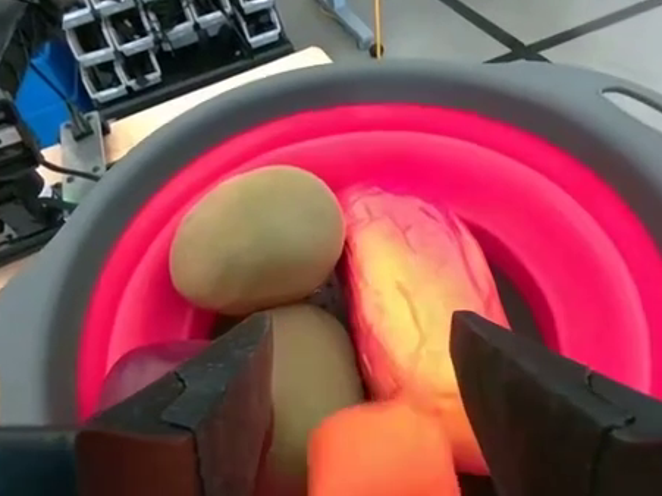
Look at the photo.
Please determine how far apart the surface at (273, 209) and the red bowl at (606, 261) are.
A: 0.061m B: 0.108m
B: 0.108m
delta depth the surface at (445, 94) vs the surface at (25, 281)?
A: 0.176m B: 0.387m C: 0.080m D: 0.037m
D: 0.037m
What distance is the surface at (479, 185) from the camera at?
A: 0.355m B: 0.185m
B: 0.185m
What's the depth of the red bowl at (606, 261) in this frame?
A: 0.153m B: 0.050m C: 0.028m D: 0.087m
A: 0.153m
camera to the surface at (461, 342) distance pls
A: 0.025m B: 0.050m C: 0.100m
C: 0.100m
